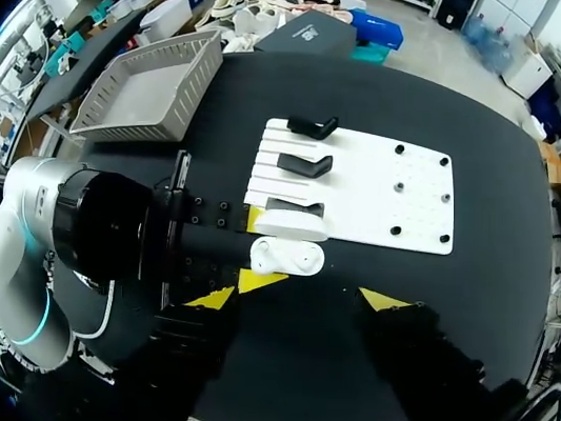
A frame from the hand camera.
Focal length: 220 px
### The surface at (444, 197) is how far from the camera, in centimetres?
~25.1 cm.

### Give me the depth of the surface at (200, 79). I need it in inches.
~13.0 in.

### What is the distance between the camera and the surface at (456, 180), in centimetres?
~27.0 cm.

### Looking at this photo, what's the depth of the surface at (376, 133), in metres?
~0.304 m.

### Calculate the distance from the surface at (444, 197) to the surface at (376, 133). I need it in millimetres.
~143 mm.

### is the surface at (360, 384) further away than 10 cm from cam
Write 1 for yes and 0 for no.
1

